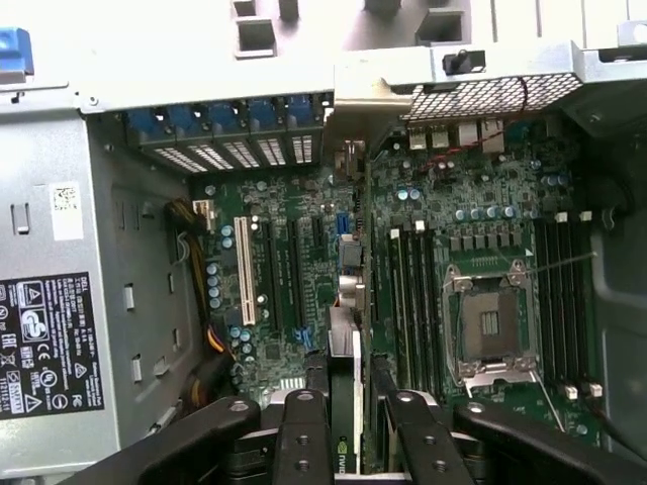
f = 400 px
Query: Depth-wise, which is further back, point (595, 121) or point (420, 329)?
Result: point (420, 329)
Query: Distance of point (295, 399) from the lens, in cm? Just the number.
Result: 10.6
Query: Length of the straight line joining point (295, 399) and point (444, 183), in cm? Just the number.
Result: 25.3
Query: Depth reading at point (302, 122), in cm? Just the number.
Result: 21.8
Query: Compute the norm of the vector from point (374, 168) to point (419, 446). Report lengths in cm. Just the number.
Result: 27.0
